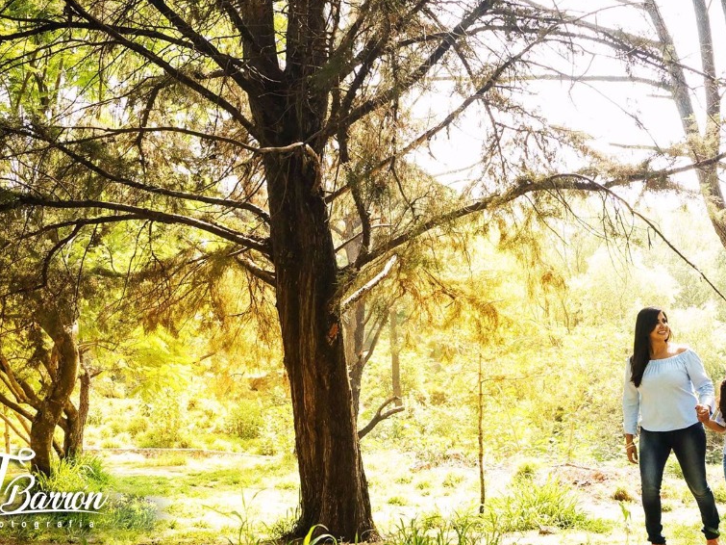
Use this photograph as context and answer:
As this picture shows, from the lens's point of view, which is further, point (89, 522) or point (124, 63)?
point (89, 522)

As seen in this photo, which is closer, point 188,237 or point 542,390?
point 188,237

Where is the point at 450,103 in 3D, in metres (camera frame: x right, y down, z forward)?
(0.62, -1.17, 4.50)

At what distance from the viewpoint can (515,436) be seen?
29.3 feet

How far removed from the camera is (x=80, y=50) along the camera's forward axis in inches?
365

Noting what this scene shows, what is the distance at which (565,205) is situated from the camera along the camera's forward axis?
4370mm

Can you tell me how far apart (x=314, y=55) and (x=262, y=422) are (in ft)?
51.6

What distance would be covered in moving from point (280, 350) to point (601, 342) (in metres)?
6.57

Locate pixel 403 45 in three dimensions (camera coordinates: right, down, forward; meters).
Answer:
(0.25, -1.33, 3.85)

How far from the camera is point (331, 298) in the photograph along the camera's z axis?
527cm

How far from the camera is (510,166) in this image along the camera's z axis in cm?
456

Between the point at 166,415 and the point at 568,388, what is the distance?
11522 mm

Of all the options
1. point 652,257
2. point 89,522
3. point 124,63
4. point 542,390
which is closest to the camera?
point 124,63

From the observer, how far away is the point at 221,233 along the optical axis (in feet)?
17.9

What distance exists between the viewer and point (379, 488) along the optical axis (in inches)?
421

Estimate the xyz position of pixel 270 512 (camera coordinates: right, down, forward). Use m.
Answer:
(-1.13, 3.02, 8.12)

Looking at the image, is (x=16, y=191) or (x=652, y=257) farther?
(x=652, y=257)

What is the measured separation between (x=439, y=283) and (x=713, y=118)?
271cm

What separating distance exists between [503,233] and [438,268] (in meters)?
0.59

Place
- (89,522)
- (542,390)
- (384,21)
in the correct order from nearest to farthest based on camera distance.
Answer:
(384,21) < (89,522) < (542,390)

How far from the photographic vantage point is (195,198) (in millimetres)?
4705

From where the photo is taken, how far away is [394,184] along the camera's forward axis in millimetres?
5652

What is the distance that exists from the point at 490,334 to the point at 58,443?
8.97 m
